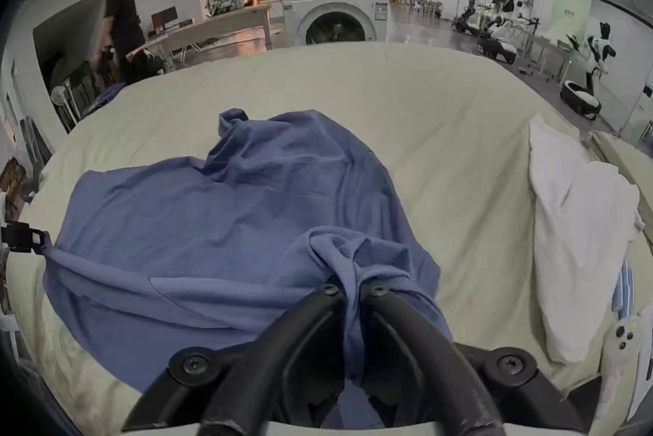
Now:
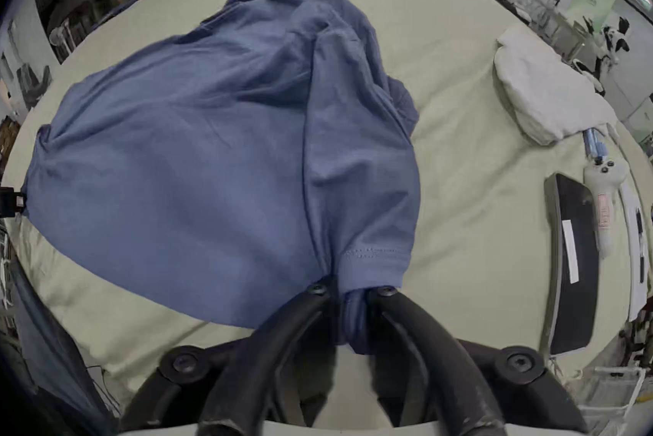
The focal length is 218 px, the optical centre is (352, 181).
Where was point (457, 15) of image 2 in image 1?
[481, 143]
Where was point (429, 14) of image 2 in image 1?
[452, 164]
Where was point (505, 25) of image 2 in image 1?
[526, 121]
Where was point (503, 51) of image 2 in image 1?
[546, 227]
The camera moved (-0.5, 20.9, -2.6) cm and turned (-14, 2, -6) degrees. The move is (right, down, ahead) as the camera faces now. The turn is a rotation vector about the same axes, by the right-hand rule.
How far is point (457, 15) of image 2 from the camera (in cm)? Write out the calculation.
Same point in image 1: (481, 143)
Lens distortion: too large to triangulate
Depth by eye: about 30.5 cm
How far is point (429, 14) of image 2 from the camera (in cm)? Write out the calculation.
Same point in image 1: (452, 164)
Lens distortion: too large to triangulate
Depth by eye: about 28.1 cm
